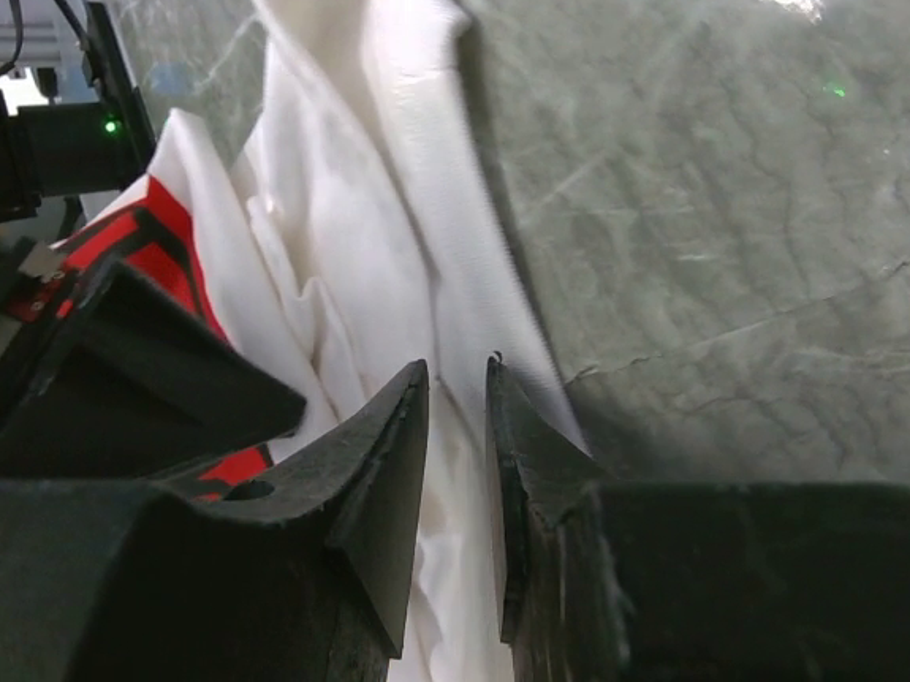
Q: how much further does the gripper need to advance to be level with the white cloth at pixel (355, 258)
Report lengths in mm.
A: 49
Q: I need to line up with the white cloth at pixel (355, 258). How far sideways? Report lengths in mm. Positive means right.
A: -32
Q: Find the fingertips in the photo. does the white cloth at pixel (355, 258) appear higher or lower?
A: higher
